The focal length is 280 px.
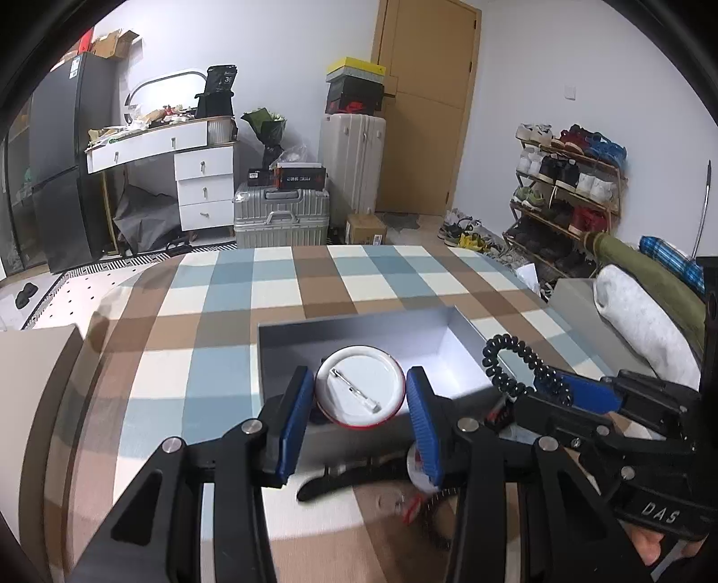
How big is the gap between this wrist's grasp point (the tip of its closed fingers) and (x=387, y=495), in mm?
105

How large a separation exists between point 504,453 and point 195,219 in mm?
1658

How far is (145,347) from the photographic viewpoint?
23.2 centimetres

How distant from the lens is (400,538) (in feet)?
0.438

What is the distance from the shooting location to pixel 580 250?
1161mm

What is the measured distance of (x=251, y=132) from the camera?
142.4 centimetres

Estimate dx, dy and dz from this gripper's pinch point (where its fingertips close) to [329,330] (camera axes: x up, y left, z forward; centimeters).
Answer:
(1.5, 2.4, 9.3)

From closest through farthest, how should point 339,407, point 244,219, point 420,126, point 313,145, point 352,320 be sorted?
point 339,407 < point 352,320 < point 244,219 < point 313,145 < point 420,126

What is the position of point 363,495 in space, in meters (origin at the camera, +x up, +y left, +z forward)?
(-0.132, -0.003, 0.160)

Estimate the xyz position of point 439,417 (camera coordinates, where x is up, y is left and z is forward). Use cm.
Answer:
(-3.7, -2.7, 8.4)

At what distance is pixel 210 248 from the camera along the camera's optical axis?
1.352m

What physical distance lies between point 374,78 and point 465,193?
1.250 m

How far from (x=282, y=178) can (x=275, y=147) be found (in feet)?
1.682

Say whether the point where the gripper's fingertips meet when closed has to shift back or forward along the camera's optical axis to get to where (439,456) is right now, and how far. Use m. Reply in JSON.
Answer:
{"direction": "back", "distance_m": 0.061}

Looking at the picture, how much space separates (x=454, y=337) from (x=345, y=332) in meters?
0.106

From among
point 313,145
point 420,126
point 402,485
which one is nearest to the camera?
point 402,485

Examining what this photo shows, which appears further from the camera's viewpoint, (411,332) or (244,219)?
(244,219)

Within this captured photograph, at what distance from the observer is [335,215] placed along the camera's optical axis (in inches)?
59.01

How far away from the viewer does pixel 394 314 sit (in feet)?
0.773

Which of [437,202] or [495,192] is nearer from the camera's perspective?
[495,192]

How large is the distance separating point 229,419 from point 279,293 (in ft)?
0.616

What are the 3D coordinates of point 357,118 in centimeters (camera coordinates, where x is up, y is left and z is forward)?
(98.8, 0.7, 120.7)

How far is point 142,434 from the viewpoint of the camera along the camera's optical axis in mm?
157

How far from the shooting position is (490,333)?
1.084 ft

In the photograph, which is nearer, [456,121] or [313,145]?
[313,145]

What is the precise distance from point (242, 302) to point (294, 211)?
103.3cm

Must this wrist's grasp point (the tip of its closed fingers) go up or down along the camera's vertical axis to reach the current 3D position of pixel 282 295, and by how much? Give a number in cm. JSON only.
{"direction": "up", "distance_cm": 4.8}
